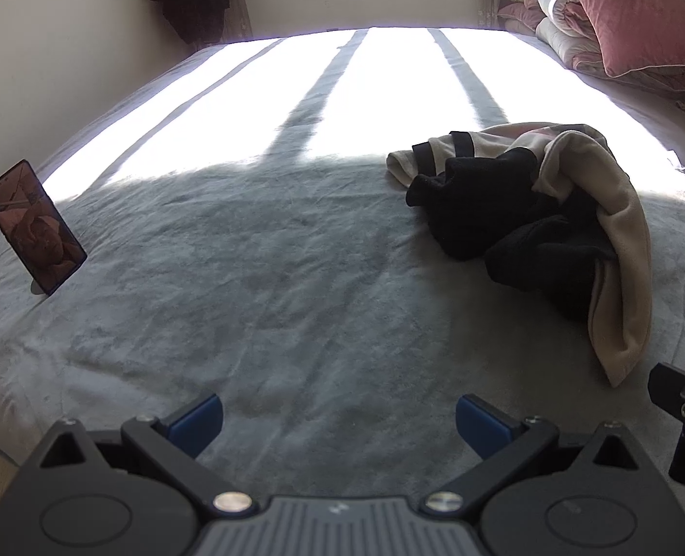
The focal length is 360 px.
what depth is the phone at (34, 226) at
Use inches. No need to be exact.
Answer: The depth is 12 in.
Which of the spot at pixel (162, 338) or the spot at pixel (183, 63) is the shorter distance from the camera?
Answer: The closer one is the spot at pixel (162, 338).
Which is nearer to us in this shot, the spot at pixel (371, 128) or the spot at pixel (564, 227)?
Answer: the spot at pixel (564, 227)
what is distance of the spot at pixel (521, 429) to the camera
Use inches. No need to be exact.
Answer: I'd estimate 3 in.
